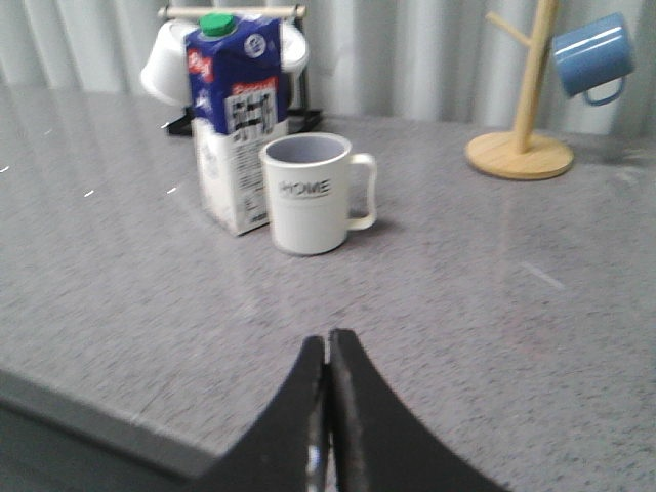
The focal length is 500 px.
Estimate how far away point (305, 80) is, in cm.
75.3
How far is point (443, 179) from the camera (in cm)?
59.5
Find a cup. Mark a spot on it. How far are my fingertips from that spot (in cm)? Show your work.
Where the fingertips would meet: pixel (334, 371), depth ≈ 11.7 cm
Cup: pixel (324, 222), depth ≈ 45.2 cm
Forward = object depth − fingertip depth = 45.2 − 11.7 = 33.5 cm
Right of the fingertips ≈ -0.8 cm
Down from the fingertips ≈ -4.3 cm
Straight-line distance = √(forward² + right² + down²) = √(33.5² + (-0.8)² + (-4.3)²) = 33.8 cm
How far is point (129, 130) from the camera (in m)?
0.88
